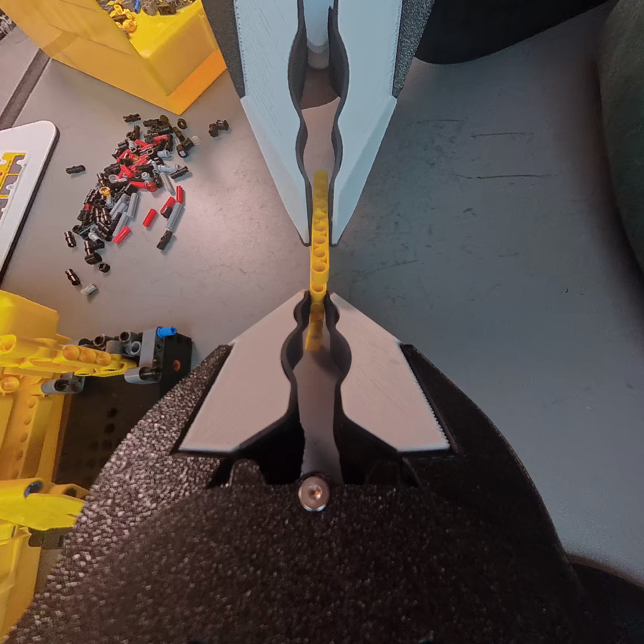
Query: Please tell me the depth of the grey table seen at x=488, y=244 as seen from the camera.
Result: Around 16 cm
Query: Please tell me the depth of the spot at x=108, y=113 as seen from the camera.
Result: Around 28 cm
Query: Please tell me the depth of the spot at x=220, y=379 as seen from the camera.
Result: Around 8 cm
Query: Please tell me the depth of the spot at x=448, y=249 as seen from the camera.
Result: Around 17 cm
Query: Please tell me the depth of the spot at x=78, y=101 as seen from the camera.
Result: Around 30 cm
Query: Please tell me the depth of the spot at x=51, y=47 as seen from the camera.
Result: Around 30 cm
